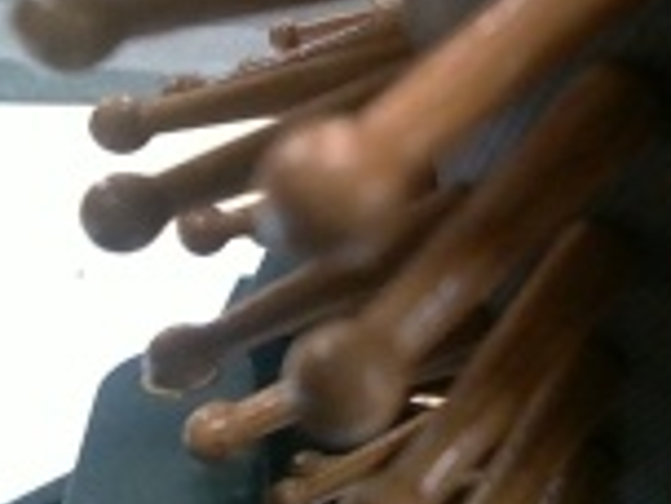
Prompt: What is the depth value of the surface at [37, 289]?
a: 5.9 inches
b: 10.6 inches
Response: b

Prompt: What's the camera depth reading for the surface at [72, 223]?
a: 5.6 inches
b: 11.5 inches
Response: b

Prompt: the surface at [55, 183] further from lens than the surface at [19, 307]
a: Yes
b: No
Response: a

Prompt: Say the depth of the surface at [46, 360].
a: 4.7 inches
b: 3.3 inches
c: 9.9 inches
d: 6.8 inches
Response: c

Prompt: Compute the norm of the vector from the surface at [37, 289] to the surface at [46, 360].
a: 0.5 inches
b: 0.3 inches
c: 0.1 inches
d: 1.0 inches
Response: d

